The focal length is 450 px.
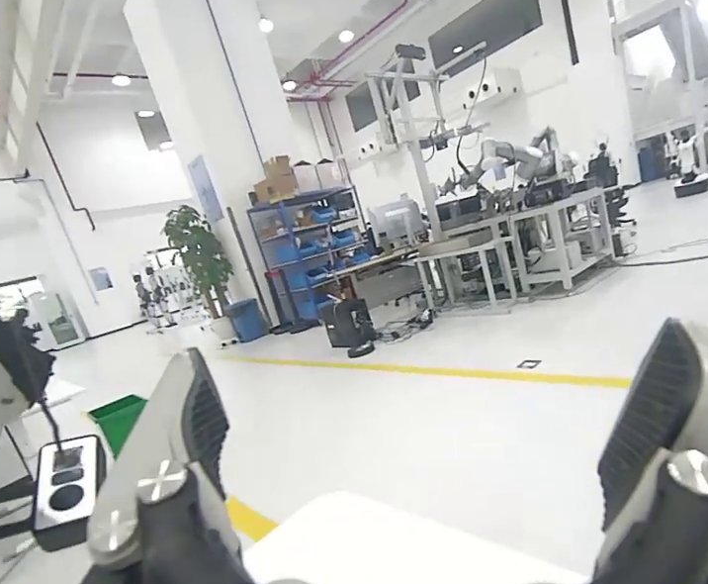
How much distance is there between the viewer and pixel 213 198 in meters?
5.084

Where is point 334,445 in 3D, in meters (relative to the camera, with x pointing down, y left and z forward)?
(0.820, 0.084, 2.322)

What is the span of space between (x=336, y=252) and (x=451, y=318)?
165.2 cm

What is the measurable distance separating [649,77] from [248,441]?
7027mm

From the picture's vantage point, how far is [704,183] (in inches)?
217.95

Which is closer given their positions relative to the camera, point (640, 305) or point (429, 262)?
point (640, 305)

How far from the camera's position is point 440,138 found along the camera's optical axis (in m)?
4.359

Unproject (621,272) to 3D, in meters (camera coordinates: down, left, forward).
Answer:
(-0.173, -2.446, 3.696)

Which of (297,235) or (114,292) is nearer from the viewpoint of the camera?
(297,235)

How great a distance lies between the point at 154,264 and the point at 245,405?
4.723m

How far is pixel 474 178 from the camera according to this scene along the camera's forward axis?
12.301 feet

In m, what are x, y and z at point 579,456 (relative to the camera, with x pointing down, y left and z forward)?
(0.642, -0.881, 1.557)

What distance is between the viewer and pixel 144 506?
8.2 cm

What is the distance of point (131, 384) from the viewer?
15.340 feet

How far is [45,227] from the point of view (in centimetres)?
757.4

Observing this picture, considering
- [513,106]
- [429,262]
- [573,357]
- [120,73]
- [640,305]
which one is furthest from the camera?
[120,73]

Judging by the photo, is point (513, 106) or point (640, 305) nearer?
point (640, 305)

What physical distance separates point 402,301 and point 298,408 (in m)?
2.044

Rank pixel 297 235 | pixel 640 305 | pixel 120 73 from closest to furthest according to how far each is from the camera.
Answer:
1. pixel 640 305
2. pixel 297 235
3. pixel 120 73

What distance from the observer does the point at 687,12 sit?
5.716 m

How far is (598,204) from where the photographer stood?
3967 millimetres

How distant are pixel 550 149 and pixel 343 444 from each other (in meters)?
3.208

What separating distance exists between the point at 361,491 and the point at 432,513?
38.6 cm
